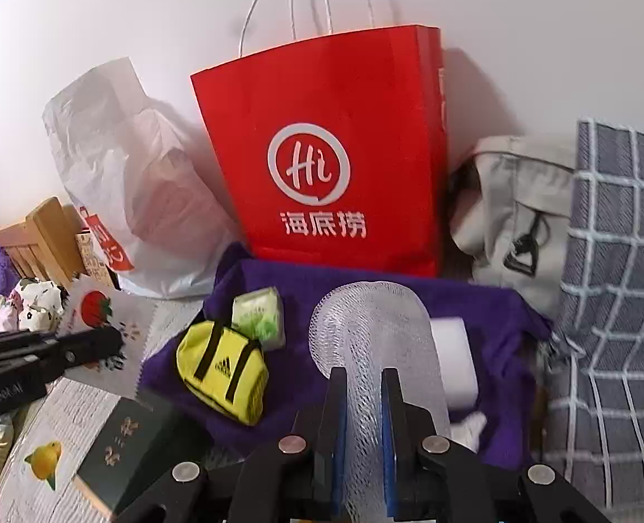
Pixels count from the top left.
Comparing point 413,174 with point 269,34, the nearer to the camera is point 413,174.
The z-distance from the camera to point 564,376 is 0.209 m.
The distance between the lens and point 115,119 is 0.297 m.
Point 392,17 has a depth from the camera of 0.300 m.
